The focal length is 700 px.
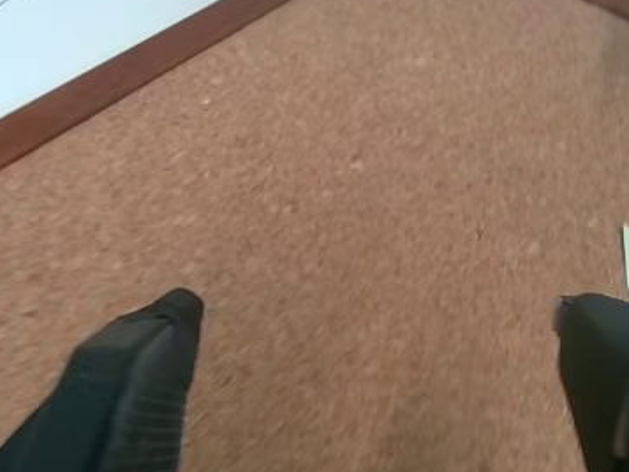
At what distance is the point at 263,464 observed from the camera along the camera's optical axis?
16.0 centimetres

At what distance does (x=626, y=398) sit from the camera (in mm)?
77

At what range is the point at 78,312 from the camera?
0.18 meters

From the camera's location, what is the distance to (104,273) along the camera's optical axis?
191 mm

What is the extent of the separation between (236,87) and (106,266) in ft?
0.29

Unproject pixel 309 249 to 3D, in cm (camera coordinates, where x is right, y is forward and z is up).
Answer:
(-0.1, 20.3, -0.4)

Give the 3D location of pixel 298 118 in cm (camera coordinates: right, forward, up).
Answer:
(-0.5, 24.2, 4.0)

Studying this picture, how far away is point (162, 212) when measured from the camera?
0.683ft

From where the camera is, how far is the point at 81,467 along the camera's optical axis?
64 mm

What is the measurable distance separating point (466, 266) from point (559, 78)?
11.1cm

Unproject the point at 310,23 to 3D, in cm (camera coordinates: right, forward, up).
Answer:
(-0.1, 28.1, 8.5)

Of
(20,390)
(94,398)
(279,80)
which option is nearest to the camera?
(94,398)

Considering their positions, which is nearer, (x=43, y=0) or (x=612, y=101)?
(x=612, y=101)

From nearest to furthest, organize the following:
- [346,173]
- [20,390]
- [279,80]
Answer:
[20,390], [346,173], [279,80]

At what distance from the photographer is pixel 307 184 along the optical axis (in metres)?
0.22

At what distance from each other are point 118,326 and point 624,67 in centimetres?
25.6

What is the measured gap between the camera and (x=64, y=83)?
24.1 cm

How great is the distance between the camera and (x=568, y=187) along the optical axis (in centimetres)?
23.1

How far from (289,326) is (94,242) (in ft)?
0.20

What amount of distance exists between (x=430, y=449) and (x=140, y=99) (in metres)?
0.15

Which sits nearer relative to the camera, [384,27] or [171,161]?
[171,161]

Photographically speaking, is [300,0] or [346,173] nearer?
[346,173]

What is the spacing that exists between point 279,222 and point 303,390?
56 millimetres
